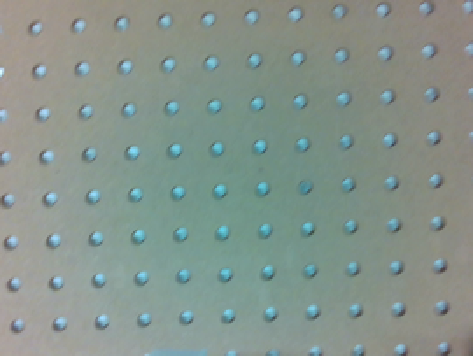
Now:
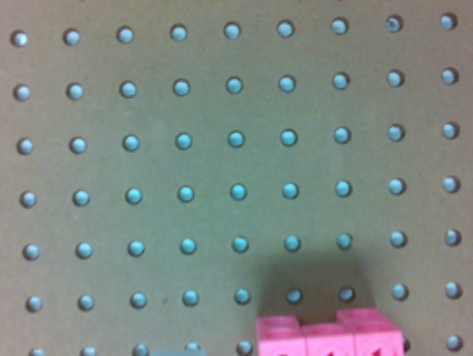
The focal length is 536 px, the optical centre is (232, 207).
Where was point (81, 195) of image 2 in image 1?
[62, 322]
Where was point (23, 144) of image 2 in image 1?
[16, 283]
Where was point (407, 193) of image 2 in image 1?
[320, 317]
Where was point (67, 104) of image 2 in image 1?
[49, 251]
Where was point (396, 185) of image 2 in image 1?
[312, 310]
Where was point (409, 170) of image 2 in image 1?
[321, 300]
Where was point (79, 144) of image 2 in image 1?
[60, 282]
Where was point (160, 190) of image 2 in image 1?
[124, 317]
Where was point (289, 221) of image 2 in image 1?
[228, 341]
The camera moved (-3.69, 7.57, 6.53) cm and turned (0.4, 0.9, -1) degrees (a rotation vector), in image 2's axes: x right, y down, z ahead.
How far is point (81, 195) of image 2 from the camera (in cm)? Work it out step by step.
Same point in image 1: (62, 322)
Lens distortion: small
Without the rotation = (62, 322) rotated by (-0.4, -0.9, 1) degrees = (50, 323)
Shift in y = 323 - 195 = 128 px
Pixels from centre = 323 - 207 = 116 px
Depth = (focal length × move down - pixels from centre × move ahead) / shift = (536 × 7.57 - 116 × 6.53) / 128 = (4057.52 - 757.48) / 128 = 3300.04 / 128 = 25.8 cm
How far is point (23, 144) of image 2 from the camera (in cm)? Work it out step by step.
Same point in image 1: (16, 283)
Lens distortion: small
Without the rotation = (16, 283) rotated by (-0.4, -0.9, 1) degrees = (5, 283)
Shift in y = 283 - 144 = 139 px
Pixels from centre = 283 - 207 = 76 px
Depth = (focal length × move down - pixels from centre × move ahead) / shift = (536 × 7.57 - 76 × 6.53) / 139 = (4057.52 - 496.28) / 139 = 3561.24 / 139 = 25.6 cm
